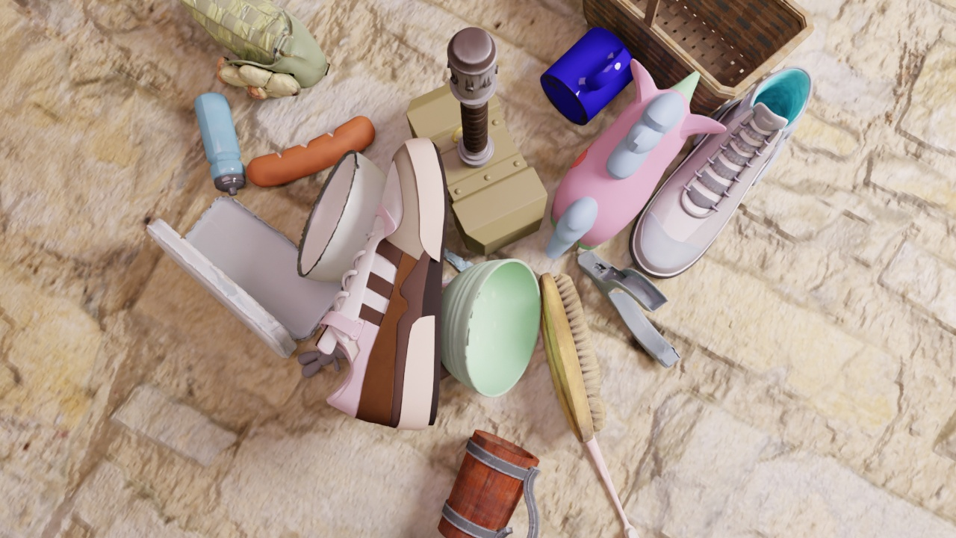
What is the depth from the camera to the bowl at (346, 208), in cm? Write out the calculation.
Edge pixels: (366, 157), (315, 280)
Actual size parallel to the image plane: about 15.1 cm
Apparent size = sqrt((366 - 315)^2 + (280 - 157)^2) = 133 px
Focal length: about 690 px
Depth = focal length * actual size / apparent size = 690 * 15.1 / 133 = 78.3 cm
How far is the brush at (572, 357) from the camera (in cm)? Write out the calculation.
Edge pixels: (548, 272), (590, 441)
Actual size parallel to the image plane: about 19.6 cm
Apparent size = sqrt((590 - 548)^2 + (441 - 272)^2) = 174 px
Depth = focal length * actual size / apparent size = 690 * 19.6 / 174 = 77.7 cm
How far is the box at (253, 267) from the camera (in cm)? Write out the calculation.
Edge pixels: (153, 220), (296, 348)
Actual size parallel to the image plane: about 21.9 cm
Apparent size = sqrt((296 - 153)^2 + (348 - 220)^2) = 192 px
Depth = focal length * actual size / apparent size = 690 * 21.9 / 192 = 78.7 cm
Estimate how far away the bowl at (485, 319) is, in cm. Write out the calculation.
Edge pixels: (493, 260), (493, 397)
Actual size parallel to the image plane: about 15.1 cm
Apparent size = 397 - 260 = 137 px
Depth = focal length * actual size / apparent size = 690 * 15.1 / 137 = 76.1 cm
